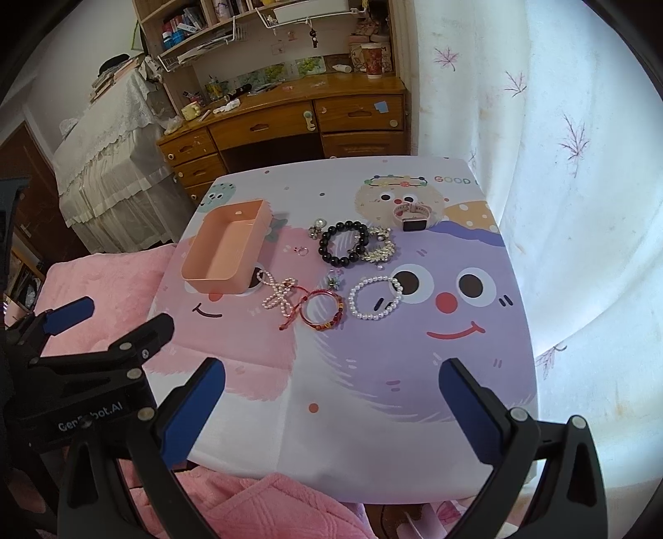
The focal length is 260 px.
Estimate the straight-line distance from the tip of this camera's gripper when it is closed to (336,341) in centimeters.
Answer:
20.7

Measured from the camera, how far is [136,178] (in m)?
0.985

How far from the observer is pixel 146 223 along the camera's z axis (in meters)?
1.308

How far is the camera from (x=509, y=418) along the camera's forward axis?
0.062 meters

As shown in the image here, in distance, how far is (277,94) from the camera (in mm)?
838

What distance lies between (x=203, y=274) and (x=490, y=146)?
0.583m

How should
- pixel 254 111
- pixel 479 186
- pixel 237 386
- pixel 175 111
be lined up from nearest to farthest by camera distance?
pixel 237 386, pixel 479 186, pixel 254 111, pixel 175 111

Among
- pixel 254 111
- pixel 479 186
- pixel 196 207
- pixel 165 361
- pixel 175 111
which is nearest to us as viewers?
pixel 165 361

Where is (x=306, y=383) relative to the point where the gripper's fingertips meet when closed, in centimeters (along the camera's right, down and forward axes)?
(-3.5, 8.8, 17.9)

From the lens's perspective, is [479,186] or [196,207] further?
[196,207]

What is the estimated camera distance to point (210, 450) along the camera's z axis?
27.1cm

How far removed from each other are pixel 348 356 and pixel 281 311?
0.386 ft

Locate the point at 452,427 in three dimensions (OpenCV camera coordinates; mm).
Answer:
(145, 171, 247)

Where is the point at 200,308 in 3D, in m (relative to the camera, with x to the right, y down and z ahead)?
(-0.231, 0.040, 0.398)

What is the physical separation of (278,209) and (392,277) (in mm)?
276

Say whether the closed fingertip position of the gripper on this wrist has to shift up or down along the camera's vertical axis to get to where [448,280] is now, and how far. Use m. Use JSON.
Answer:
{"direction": "up", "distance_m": 0.044}

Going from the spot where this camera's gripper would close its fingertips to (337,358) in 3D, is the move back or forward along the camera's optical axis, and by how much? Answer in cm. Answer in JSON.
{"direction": "forward", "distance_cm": 19.1}

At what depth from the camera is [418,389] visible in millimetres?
281

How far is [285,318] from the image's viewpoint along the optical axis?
0.363m

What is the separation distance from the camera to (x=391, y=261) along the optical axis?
385 millimetres

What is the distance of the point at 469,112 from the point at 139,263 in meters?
1.072

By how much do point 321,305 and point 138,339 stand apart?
0.902ft

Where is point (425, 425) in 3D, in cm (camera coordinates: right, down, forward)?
(11.0, 16.7, 25.6)

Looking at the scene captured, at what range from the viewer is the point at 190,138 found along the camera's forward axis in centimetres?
91.6

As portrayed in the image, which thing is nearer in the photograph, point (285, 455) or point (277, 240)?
point (285, 455)

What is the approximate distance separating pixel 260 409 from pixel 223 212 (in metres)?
0.385
